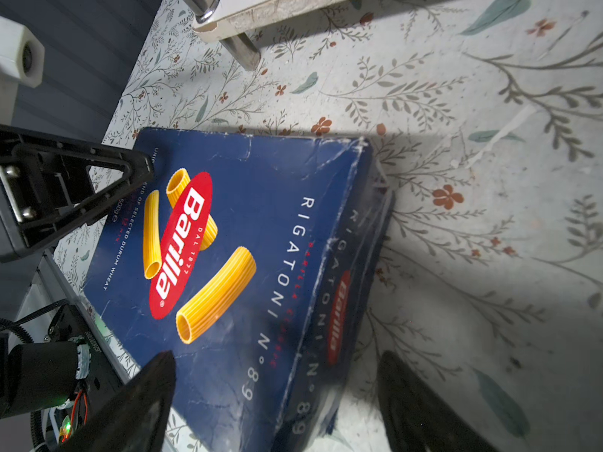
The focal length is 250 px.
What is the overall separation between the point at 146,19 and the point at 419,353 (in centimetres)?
70.7

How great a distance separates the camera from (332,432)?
0.150 meters

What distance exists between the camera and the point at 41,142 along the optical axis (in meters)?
0.122

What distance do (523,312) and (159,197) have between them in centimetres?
21.3

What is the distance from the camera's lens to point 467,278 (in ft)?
0.462

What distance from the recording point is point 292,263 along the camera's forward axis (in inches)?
4.17

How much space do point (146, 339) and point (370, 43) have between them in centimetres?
25.4

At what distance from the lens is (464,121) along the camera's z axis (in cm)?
16.0

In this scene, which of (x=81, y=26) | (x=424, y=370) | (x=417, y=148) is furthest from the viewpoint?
(x=81, y=26)

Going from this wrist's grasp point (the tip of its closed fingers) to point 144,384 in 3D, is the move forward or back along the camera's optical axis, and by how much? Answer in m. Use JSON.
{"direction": "back", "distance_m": 0.024}

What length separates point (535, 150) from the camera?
0.142 meters

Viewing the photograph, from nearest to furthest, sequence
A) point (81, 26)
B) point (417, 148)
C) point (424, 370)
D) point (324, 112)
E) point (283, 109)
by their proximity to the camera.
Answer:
point (424, 370), point (417, 148), point (324, 112), point (283, 109), point (81, 26)

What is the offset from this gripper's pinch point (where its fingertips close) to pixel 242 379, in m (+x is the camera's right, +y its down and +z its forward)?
(-0.014, 0.011, 0.009)

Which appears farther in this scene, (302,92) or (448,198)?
(302,92)

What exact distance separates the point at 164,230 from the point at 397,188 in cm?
15.2

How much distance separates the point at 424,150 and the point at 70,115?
0.597 m

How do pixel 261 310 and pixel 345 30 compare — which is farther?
pixel 345 30

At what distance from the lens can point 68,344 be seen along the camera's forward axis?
0.268 m

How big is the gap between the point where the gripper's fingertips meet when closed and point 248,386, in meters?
0.017

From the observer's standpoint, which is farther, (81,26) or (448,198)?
(81,26)

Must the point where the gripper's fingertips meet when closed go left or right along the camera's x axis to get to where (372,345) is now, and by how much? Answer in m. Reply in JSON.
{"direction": "right", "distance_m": 0.051}

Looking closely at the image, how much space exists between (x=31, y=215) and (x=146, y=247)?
0.060m

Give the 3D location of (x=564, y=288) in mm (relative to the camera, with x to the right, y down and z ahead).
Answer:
(115, 26, 125)

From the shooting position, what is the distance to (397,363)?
8.9cm

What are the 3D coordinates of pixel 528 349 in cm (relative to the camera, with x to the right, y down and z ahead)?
(10.0, 5.1, 12.5)

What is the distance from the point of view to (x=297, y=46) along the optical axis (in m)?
0.245

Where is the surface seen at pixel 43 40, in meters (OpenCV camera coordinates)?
(-0.435, -0.295, 0.377)
